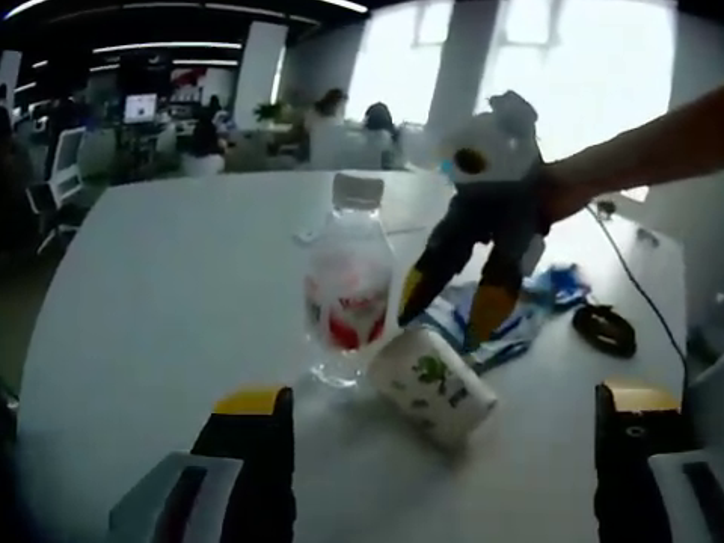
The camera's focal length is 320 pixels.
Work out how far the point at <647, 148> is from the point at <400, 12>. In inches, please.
170.0 in
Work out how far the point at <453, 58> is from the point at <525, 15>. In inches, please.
35.7 in
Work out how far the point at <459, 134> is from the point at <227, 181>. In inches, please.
31.5 in
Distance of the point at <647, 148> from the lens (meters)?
0.180 m
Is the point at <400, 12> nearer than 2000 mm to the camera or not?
no
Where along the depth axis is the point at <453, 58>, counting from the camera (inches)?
105.2 in
